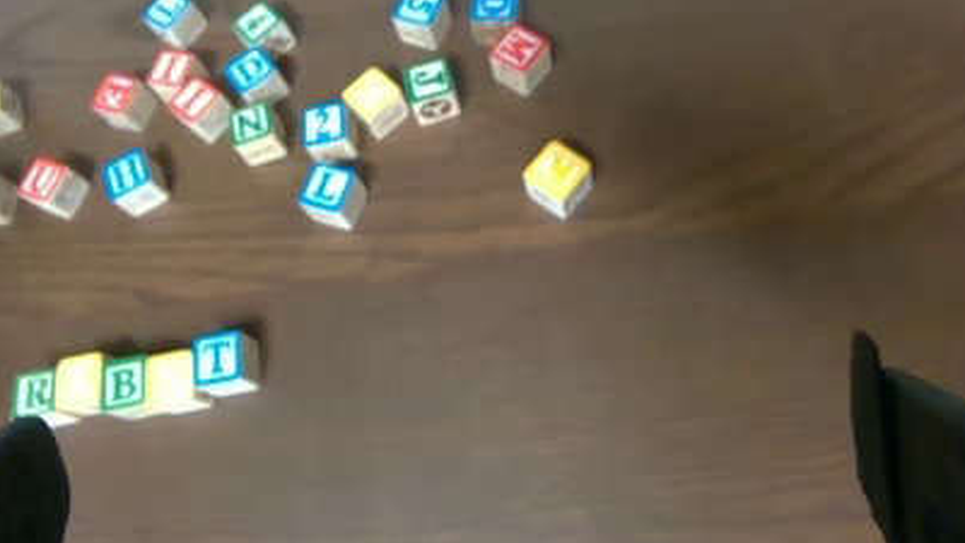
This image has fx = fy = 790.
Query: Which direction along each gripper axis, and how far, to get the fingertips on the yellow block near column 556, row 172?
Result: Right 7.0 centimeters, down 12.3 centimeters, forward 35.5 centimeters
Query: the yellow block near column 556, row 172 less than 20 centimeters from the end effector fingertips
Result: Nope
